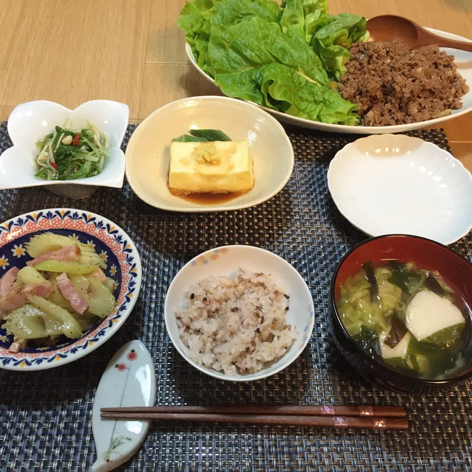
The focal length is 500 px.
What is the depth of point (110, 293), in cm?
37.3
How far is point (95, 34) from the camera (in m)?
0.627
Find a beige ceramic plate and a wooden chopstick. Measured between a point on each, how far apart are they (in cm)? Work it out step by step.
Beige ceramic plate: at (208, 117), depth ≈ 49.7 cm
Wooden chopstick: at (270, 418), depth ≈ 36.0 cm
Offset in the image plane ≈ 25.3 cm
Depth offset = 49.7 - 36.0 = 13.7 cm
Straight-line distance = sqrt(offset in the image plane^2 + depth offset^2) = sqrt(25.3^2 + 13.7^2) = 28.8 cm
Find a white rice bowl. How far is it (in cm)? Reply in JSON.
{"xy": [239, 328], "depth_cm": 37.1}
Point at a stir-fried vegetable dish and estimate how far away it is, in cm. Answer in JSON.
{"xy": [72, 153], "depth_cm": 45.0}
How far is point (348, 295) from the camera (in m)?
0.379
